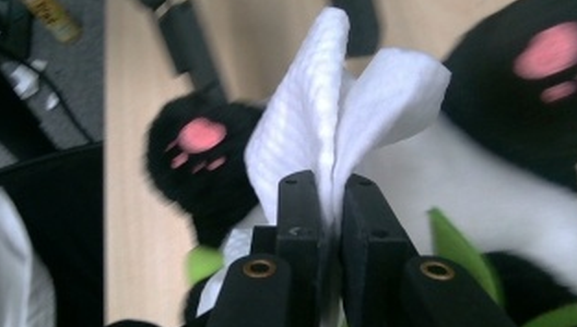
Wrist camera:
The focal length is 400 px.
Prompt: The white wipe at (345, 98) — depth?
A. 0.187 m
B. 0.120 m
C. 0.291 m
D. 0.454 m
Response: B

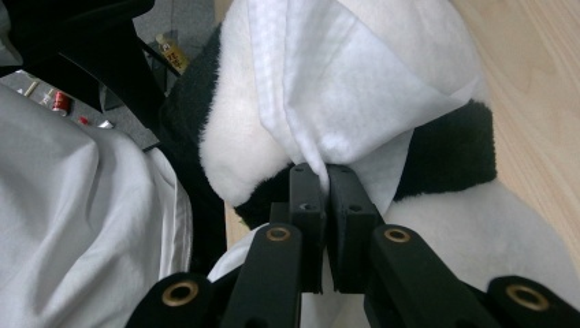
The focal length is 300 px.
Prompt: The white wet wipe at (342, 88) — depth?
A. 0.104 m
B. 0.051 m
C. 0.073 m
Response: A

